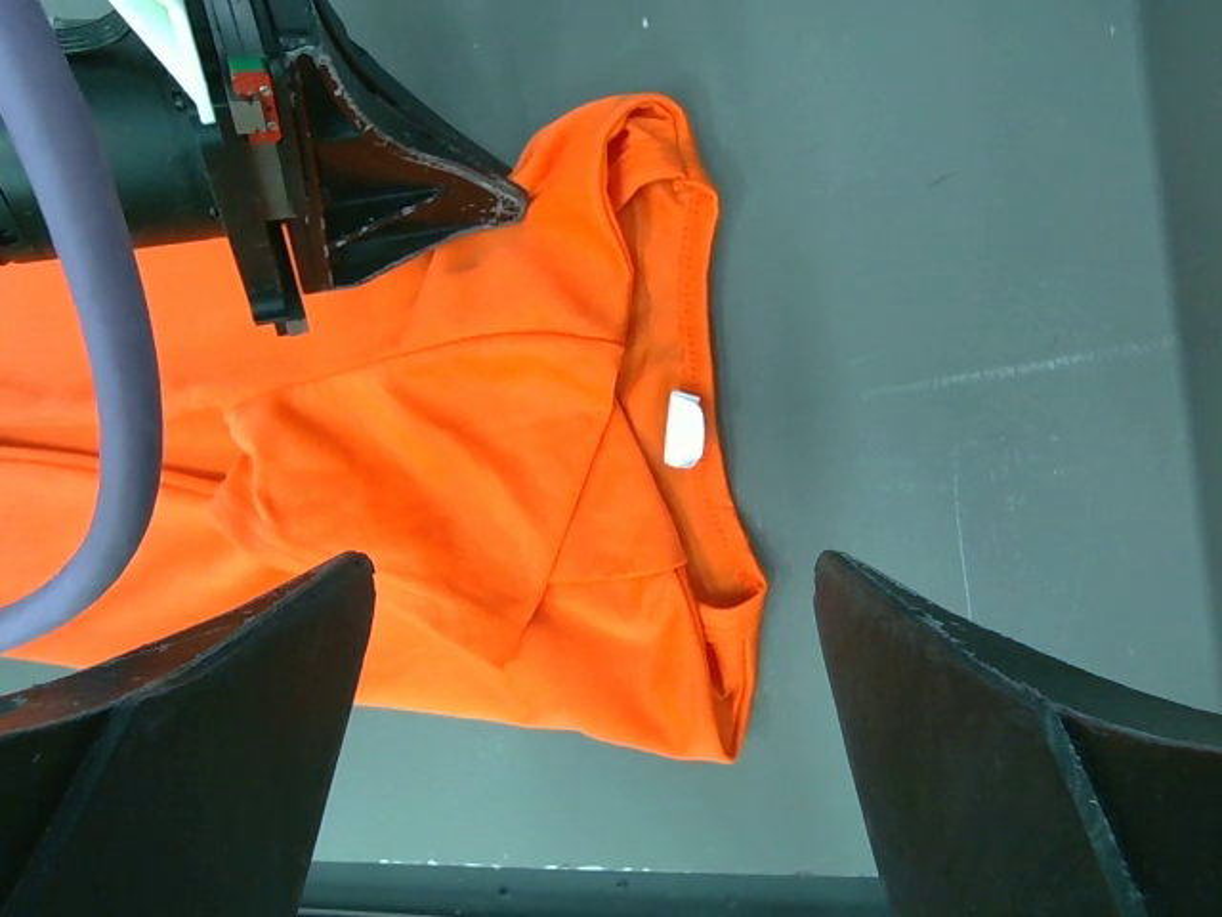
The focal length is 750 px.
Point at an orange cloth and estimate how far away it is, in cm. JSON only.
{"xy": [461, 428], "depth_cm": 29.6}
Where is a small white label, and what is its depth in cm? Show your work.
Location: (684, 421)
Endpoints: (681, 469), (689, 395)
Size in the image = √((689 - 681)² + (469 - 395)²) = 74 px
True size ≈ 2.7 cm
Depth = focal length × true size / size in the image = 750 × 2.7 / 74 = 27.4 cm
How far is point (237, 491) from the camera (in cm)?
31.3
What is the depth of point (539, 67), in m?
0.285
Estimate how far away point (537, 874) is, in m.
0.326
